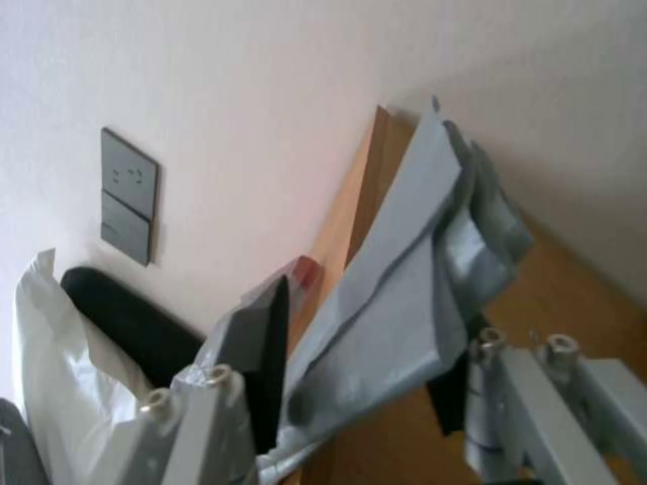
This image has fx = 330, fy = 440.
<question>What depth does the camera see the surface at <61, 145> at? (Unit: mm)</question>
<answer>510</answer>
<question>camera to the surface at <253, 171> distance pls
(Unit: mm)</question>
<answer>448</answer>
<question>Find the depth of the surface at <627, 235>. (Unit: mm)</question>
<answer>368</answer>
<question>What's the camera depth reading for the surface at <579, 43>? (Unit: mm)</question>
<answer>297</answer>
